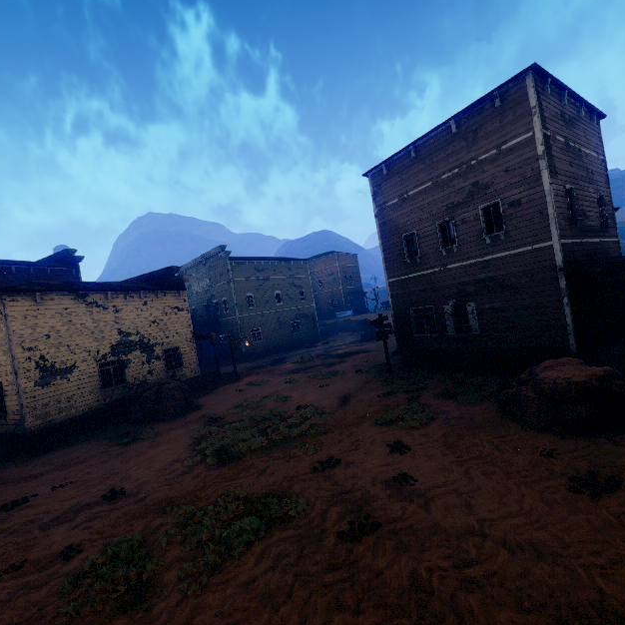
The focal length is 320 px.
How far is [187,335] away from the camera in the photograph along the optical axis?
2198cm

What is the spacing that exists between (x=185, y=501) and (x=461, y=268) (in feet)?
44.4

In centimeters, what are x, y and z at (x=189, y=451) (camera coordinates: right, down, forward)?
(-429, 484, 1103)

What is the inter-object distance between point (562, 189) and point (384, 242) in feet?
25.6

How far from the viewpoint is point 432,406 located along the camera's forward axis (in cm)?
1108

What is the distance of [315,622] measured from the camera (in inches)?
162

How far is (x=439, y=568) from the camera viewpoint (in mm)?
4576

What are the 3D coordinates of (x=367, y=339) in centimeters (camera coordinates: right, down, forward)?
(603, 302, 3486)

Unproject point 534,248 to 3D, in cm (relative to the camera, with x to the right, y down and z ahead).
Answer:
(828, -239, 1200)

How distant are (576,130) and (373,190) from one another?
8.91m

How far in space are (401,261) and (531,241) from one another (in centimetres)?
601

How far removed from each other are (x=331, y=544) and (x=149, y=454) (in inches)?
342

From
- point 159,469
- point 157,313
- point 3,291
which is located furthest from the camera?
point 157,313

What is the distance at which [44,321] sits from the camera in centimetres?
1463

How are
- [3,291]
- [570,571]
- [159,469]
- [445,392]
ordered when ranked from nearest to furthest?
[570,571] → [159,469] → [445,392] → [3,291]

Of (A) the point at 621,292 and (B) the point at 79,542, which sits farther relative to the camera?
(A) the point at 621,292

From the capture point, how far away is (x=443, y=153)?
1432 centimetres

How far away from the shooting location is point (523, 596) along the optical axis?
13.0 ft

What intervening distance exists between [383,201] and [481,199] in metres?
5.31

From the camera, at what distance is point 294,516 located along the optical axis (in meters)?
6.36

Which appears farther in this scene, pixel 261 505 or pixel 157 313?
pixel 157 313

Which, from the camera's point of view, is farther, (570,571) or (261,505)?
(261,505)

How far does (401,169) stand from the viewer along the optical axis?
53.0ft
